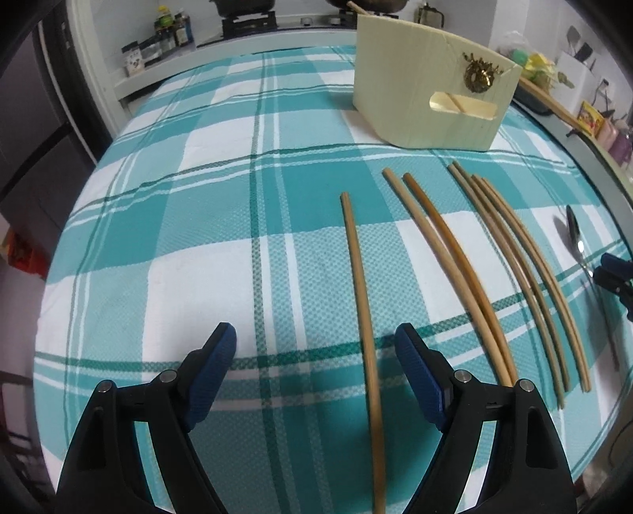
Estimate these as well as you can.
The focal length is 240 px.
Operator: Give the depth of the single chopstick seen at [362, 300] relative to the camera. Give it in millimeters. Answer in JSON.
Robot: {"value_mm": 124}
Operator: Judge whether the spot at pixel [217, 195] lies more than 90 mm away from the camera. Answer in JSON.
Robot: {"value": true}
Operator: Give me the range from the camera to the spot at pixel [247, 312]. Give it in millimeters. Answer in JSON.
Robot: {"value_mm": 124}
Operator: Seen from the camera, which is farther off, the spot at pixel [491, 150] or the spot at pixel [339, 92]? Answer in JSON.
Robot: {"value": "spot at pixel [339, 92]"}
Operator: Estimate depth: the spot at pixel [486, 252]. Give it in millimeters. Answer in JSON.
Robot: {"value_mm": 139}
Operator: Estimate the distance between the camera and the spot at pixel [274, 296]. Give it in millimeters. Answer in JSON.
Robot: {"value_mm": 128}
